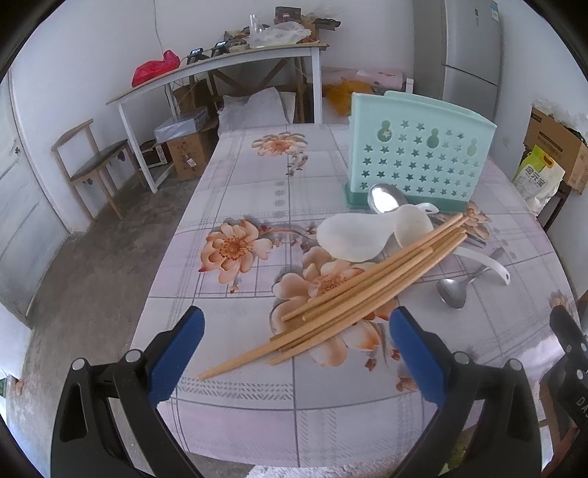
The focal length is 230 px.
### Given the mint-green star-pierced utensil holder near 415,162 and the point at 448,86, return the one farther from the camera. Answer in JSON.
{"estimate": "point at 448,86"}

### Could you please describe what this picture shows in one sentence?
A dark gripper reaches over a table with a floral covering, on which lie long wooden sticks, white and metal utensils and a mint-green holder, with a cluttered side table and boxes in the background.

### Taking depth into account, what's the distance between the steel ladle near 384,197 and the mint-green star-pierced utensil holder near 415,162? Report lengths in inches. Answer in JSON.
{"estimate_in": 2.3}

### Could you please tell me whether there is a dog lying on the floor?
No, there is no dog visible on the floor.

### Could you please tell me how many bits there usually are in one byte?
Eight bits.

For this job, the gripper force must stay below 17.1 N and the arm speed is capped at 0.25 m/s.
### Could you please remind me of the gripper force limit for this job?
The gripper force must stay below 17.1 N.

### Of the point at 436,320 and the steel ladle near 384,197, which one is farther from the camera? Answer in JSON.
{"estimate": "steel ladle near 384,197"}

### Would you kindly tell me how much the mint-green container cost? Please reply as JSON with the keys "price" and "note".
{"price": null, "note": "I'm sorry, but the price can't be told from the photo."}

